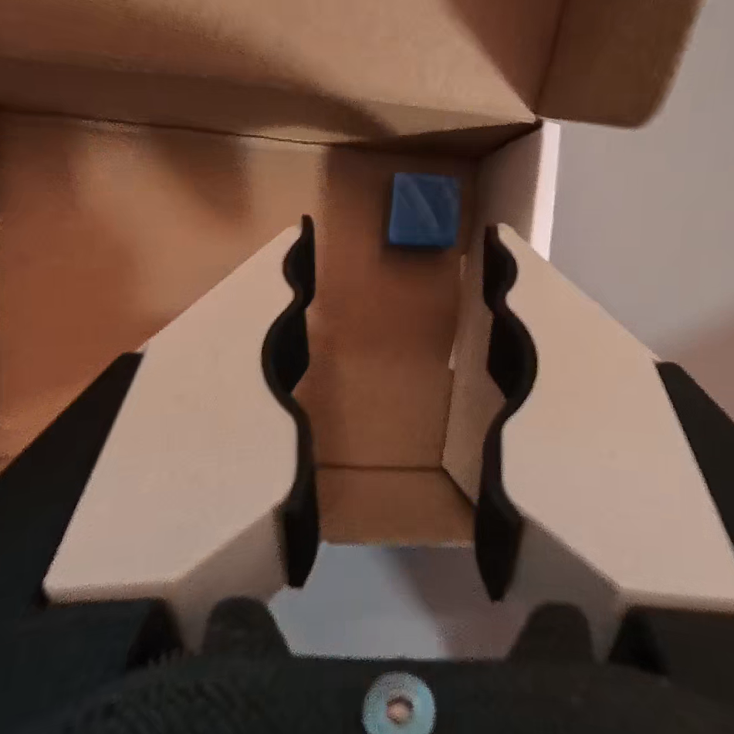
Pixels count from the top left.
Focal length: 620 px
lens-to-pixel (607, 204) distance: 19.9 centimeters
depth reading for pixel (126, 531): 7.3 centimeters
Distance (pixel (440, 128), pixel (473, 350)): 6.5 centimeters
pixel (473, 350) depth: 18.3 centimeters
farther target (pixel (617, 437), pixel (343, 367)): Pixel (343, 367)
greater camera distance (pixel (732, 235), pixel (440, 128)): Pixel (732, 235)
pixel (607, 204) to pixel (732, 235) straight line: 4.8 centimeters
